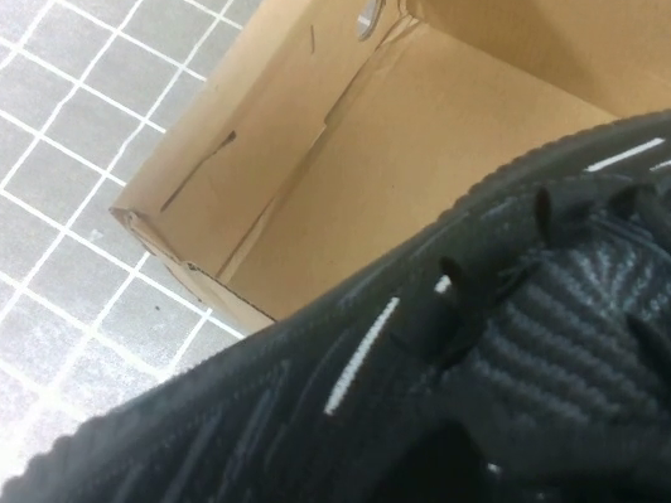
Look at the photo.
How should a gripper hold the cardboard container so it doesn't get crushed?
Gently, by one wall
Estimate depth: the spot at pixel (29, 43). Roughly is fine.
18 inches.
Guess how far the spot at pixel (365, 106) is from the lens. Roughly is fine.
17 inches.
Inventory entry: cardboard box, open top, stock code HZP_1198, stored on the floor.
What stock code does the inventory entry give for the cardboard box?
The stock code given for the cardboard box is HZP_1198.
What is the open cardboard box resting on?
The tiled floor
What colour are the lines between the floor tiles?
White
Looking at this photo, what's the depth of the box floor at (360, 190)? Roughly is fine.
16 inches.
